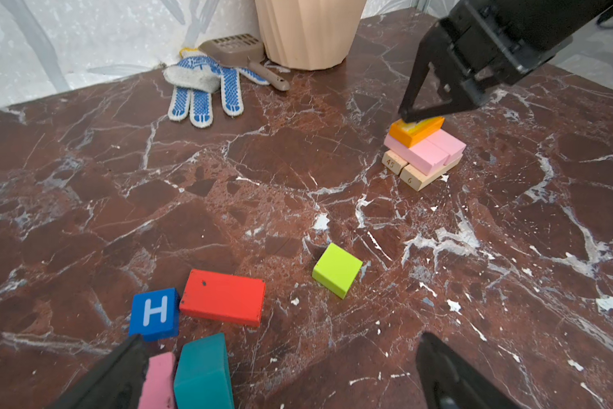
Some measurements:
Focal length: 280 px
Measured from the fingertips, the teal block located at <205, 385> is 4.0 inches away.
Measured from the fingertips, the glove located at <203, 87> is 14.6 inches away.
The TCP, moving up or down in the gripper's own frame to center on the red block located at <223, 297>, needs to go 2.9 inches down.
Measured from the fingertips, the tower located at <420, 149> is 10.6 inches away.
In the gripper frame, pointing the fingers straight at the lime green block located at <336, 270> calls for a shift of 1.9 inches right and 2.6 inches down.
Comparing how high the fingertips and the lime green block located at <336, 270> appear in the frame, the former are lower.
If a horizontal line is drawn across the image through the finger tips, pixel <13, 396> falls below it.
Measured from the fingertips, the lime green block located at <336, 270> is 5.4 inches away.
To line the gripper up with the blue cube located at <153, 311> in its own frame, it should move 3.6 inches left and 3.0 inches down.
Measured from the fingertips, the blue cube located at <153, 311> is 5.7 inches away.
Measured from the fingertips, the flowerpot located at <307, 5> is 15.9 inches away.
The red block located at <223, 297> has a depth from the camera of 8.2 inches.
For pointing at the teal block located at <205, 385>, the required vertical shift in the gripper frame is down.
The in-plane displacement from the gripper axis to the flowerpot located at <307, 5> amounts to 1.7 inches right and 5.1 inches up.
